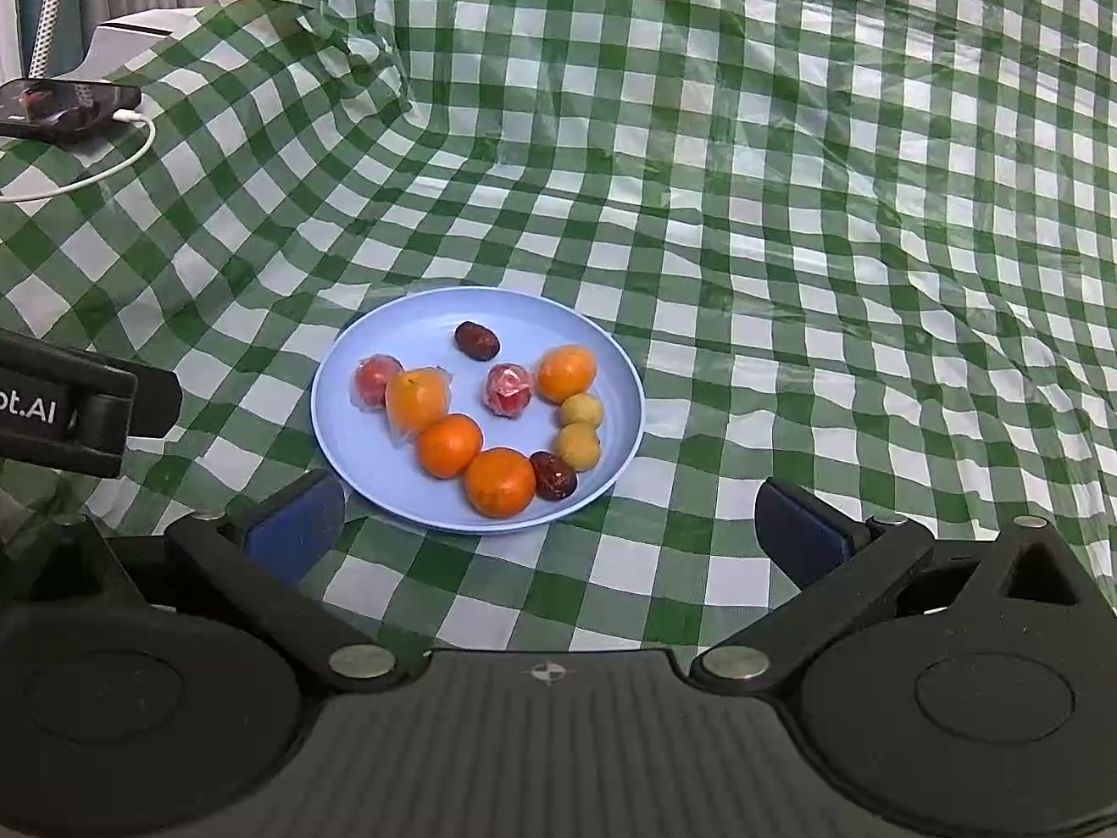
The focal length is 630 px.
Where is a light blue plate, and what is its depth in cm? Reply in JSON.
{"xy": [417, 325], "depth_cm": 43.5}
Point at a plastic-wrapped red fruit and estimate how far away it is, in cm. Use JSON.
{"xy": [506, 383], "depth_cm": 37.9}
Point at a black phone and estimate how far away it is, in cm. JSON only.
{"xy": [58, 112], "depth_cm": 32.4}
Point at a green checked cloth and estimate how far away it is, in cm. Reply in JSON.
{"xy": [878, 158], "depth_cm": 58.8}
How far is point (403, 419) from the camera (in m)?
0.354
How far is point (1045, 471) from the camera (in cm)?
37.6
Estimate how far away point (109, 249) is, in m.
0.332
